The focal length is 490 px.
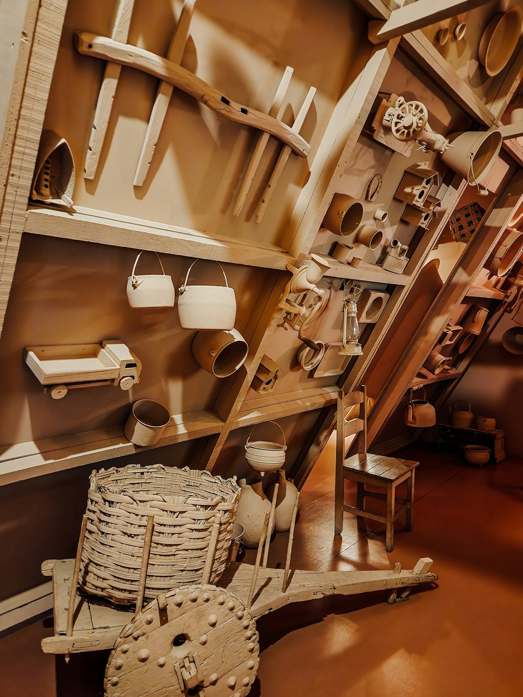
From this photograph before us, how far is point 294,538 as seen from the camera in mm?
3271

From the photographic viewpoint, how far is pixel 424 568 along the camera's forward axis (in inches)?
112

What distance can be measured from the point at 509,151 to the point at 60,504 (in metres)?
3.53

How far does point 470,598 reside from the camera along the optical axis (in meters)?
2.95

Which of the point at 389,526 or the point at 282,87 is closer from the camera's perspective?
the point at 282,87

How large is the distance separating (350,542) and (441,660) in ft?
3.36

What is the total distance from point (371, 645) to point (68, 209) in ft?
7.86

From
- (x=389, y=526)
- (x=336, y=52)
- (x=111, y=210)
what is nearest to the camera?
(x=111, y=210)

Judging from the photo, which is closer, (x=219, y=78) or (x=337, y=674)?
(x=219, y=78)

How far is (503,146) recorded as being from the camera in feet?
10.8

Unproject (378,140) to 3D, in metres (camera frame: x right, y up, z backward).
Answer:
(0.57, 1.01, -2.38)

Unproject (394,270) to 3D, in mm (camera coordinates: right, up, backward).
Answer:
(832, 492, -3086)

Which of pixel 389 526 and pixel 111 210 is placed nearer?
pixel 111 210

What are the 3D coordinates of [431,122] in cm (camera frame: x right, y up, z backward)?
(93, 124, -269)

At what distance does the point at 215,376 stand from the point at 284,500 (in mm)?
1192

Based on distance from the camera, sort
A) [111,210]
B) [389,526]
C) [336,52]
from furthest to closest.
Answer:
1. [389,526]
2. [336,52]
3. [111,210]

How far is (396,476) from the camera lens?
3.29m

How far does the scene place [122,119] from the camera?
156 centimetres

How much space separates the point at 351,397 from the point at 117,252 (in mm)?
2199

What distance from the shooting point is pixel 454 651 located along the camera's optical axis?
2496 mm

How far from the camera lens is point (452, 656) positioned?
2457 millimetres

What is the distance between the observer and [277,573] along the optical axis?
7.43 ft

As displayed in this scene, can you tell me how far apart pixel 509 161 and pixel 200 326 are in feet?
9.50
